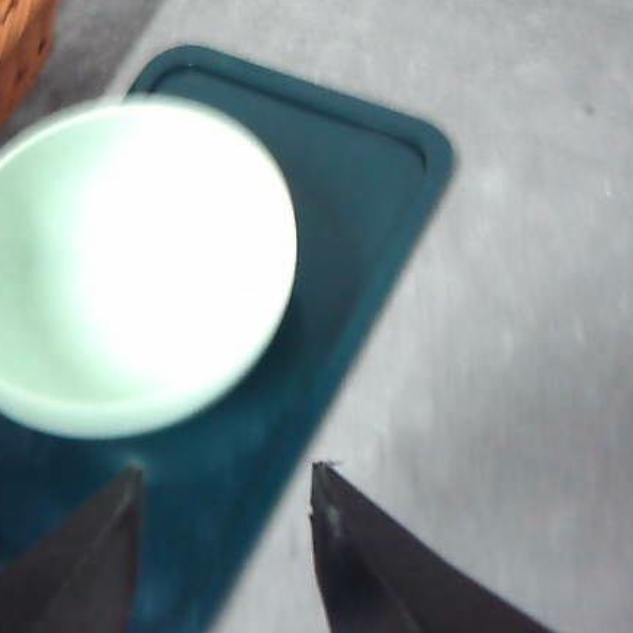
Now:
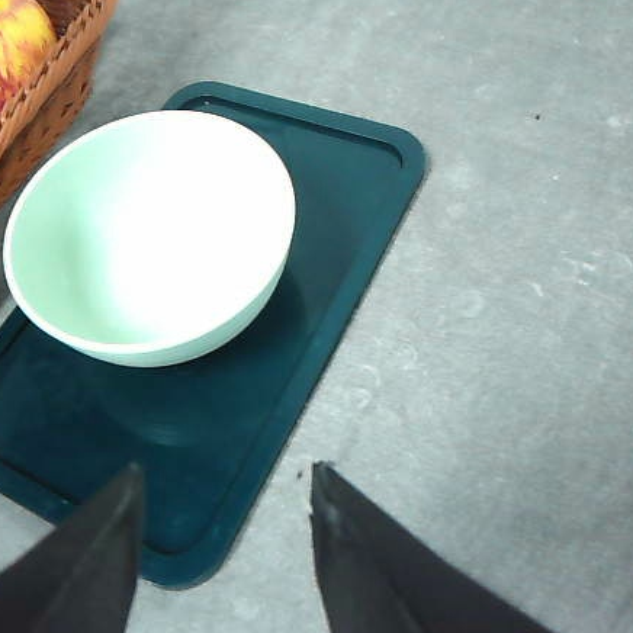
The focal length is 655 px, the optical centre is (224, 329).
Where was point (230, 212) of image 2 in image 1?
[218, 228]
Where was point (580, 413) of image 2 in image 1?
[620, 495]
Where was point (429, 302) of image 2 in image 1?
[450, 346]
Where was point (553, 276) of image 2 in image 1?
[599, 320]
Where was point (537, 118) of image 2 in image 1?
[591, 112]
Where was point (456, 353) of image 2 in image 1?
[480, 413]
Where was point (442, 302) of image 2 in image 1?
[465, 347]
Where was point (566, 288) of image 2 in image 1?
[614, 336]
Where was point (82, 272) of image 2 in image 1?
[40, 295]
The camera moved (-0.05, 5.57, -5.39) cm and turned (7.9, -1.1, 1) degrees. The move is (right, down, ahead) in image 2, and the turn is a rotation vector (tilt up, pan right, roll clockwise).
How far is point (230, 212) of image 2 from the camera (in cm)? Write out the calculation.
In image 1: (218, 228)
Lens distortion: small
Without the rotation = (218, 228) rotated by (-7.9, 1.1, -1) degrees = (230, 319)
Shift in y = 319 − 212 = 107 px
Pixels from centre = 319 − 329 = -10 px
Depth = (focal length × move down − pixels from centre × move ahead) ÷ shift = (655 × 5.57 − (-10) × (-5.39)) ÷ 107 = (3648.35 − 53.9) ÷ 107 = 3594.45 ÷ 107 = 33.6 cm
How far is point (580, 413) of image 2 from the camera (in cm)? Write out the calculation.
In image 1: (620, 495)
Lens distortion: small
Without the rotation = (620, 495) rotated by (-7.9, 1.1, -1) degrees = (660, 590)
Shift in y = 590 − 413 = 177 px
Pixels from centre = 590 − 329 = 261 px
Depth = (focal length × move down − pixels from centre × move ahead) ÷ shift = (655 × 5.57 − 261 × (-5.39)) ÷ 177 = (3648.35 − (-1406.79)) ÷ 177 = 5055.14 ÷ 177 = 28.6 cm
